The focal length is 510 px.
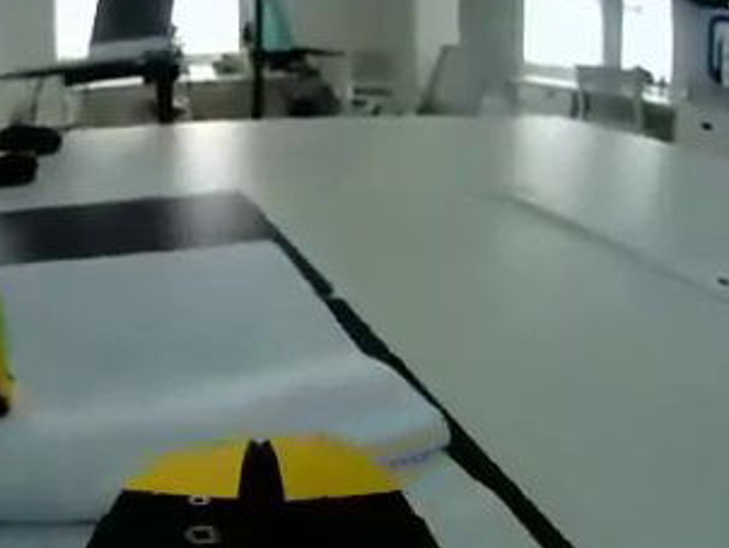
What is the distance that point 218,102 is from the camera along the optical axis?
1.934 m

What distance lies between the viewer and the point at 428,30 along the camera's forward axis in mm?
4300

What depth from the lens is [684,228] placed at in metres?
0.357

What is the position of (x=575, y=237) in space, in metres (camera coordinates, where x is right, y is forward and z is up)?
(0.145, 0.326, 0.020)

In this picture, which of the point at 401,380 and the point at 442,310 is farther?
the point at 442,310

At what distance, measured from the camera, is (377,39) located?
4.519 meters

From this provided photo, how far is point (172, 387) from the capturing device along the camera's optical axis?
161mm

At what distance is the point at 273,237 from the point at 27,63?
14.990 ft

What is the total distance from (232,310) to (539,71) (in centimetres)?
514.4

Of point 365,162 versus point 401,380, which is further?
point 365,162

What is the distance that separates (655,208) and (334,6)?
456.7 cm

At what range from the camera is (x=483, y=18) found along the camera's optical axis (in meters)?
4.033

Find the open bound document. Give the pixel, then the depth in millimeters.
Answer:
(179, 331), 195 millimeters

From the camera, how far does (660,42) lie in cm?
541.1

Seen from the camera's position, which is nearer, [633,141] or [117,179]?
[117,179]

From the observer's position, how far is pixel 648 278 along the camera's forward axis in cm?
26.7

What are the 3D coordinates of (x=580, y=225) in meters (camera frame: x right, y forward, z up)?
(0.161, 0.352, 0.030)

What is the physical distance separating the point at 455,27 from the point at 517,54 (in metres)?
0.734
